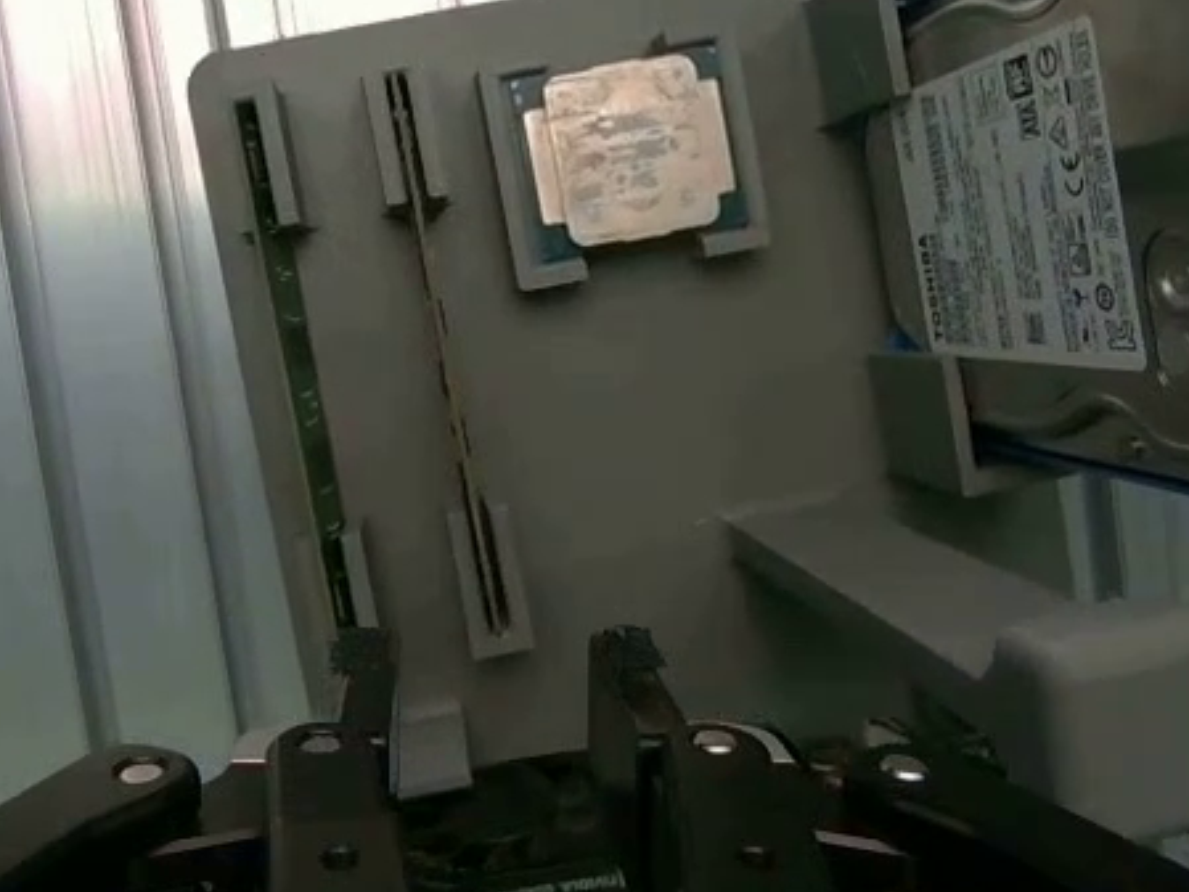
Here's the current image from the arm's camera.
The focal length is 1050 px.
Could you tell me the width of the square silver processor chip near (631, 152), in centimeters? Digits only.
4.8
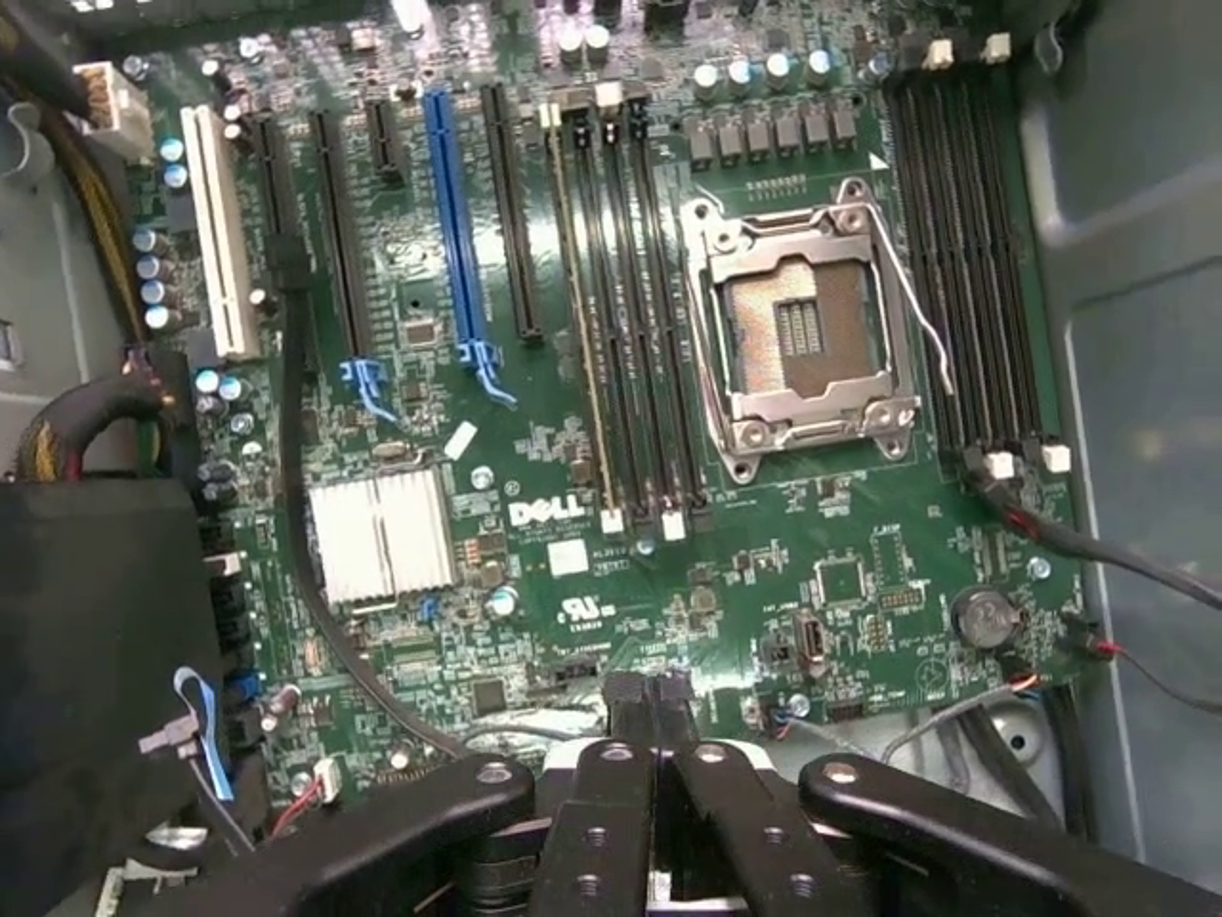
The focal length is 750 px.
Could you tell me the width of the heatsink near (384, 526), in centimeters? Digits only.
4.6
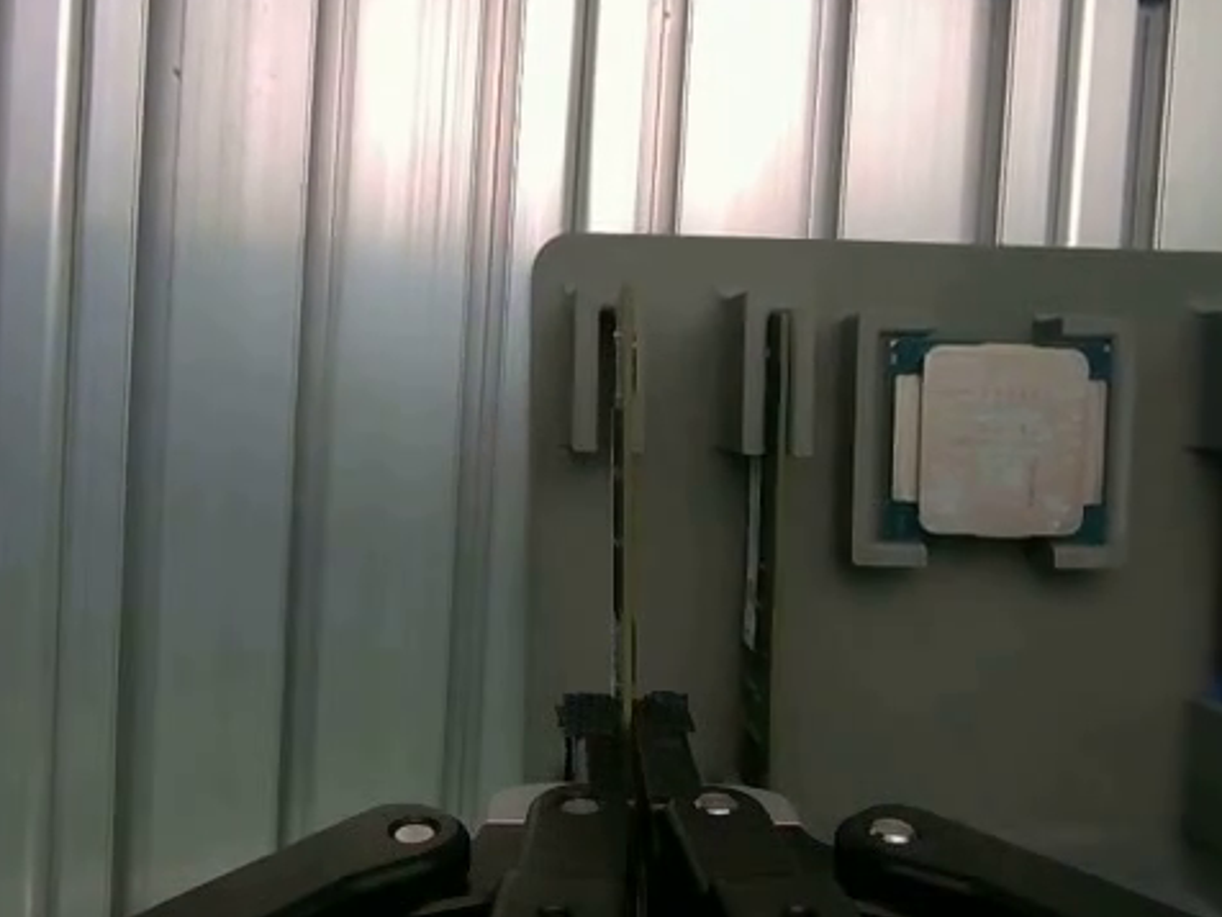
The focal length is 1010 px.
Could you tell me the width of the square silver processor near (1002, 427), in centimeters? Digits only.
4.8
